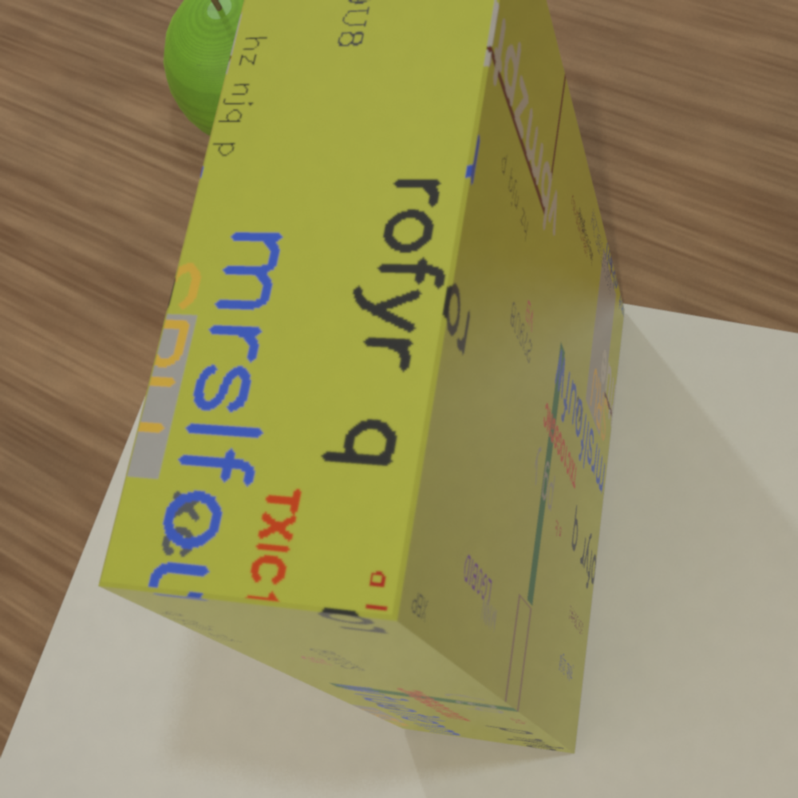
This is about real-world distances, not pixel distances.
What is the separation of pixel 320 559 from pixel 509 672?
0.311 ft

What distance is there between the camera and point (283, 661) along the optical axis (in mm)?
283

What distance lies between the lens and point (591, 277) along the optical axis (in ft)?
1.208

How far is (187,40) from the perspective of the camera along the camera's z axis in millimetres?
466

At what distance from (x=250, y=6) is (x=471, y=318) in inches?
3.38

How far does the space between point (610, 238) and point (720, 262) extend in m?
0.041

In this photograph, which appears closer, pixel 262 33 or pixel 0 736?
pixel 262 33

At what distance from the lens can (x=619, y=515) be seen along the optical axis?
41.2cm

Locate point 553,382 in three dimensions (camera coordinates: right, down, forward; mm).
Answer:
(40, -4, 321)

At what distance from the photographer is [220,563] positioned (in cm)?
21.6

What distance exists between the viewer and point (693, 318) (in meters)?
0.430

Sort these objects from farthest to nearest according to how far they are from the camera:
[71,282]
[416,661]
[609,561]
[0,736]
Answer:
[71,282] → [0,736] → [609,561] → [416,661]

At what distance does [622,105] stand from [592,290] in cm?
13.4

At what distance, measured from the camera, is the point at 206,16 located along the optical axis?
464mm

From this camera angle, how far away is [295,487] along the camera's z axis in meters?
0.218

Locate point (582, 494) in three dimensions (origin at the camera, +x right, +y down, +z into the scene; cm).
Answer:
(5.6, 2.9, 37.3)

